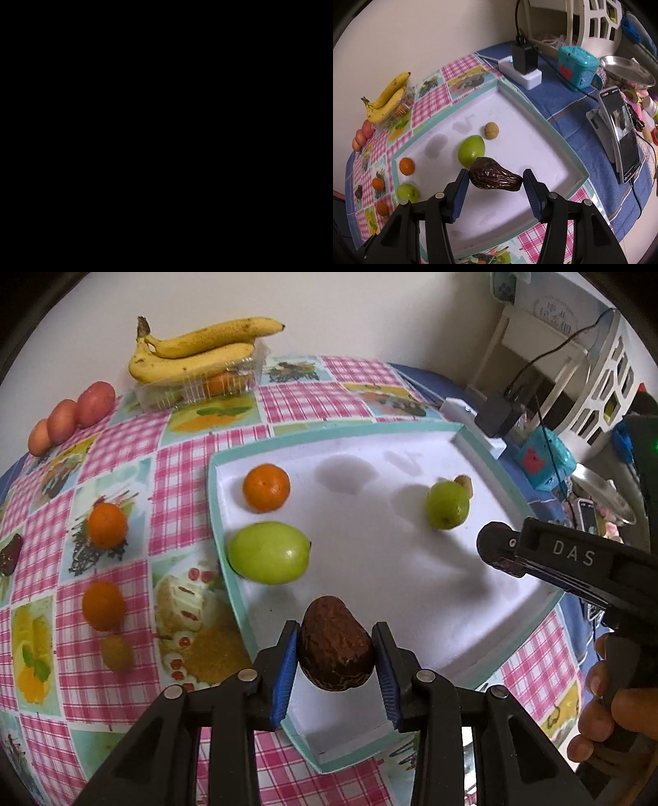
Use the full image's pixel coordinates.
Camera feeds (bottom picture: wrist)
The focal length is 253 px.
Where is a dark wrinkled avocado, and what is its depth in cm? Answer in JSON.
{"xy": [335, 643], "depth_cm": 10.1}
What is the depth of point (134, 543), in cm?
16.5
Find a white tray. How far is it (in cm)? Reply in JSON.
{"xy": [384, 566], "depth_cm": 18.8}
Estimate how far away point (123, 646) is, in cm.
11.9
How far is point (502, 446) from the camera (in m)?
0.284
